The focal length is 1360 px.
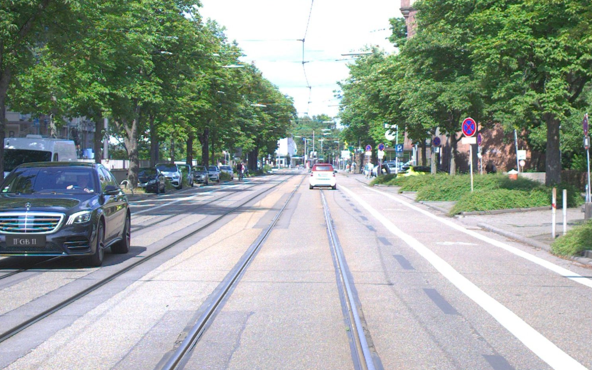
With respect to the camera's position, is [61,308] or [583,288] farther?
[583,288]

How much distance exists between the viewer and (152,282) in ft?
56.6

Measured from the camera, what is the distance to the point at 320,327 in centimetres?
1253

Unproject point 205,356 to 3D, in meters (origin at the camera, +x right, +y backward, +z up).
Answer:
(-0.72, -10.75, -1.35)

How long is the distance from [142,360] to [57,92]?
126 ft

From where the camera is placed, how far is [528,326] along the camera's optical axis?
13.0 m

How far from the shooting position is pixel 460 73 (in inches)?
2854

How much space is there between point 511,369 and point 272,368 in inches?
70.7

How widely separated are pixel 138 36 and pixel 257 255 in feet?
85.1

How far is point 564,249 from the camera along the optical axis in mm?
24348

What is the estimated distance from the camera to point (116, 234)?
802 inches

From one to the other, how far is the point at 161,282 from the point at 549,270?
247 inches

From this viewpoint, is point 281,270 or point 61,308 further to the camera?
point 281,270

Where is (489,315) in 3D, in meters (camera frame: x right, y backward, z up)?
(1.96, -13.77, -1.32)

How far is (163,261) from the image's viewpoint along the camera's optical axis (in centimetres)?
2088

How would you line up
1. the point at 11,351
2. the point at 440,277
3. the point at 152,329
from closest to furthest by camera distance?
1. the point at 11,351
2. the point at 152,329
3. the point at 440,277

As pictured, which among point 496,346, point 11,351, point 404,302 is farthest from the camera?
point 404,302

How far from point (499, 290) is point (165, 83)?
181ft

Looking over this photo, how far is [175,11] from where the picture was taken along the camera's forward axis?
6668 centimetres

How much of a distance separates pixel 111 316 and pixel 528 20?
2981 cm

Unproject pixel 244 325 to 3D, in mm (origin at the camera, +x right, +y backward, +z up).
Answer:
(-483, -12725, -1308)

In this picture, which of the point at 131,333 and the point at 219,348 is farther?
the point at 131,333

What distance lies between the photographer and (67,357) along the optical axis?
10443 mm
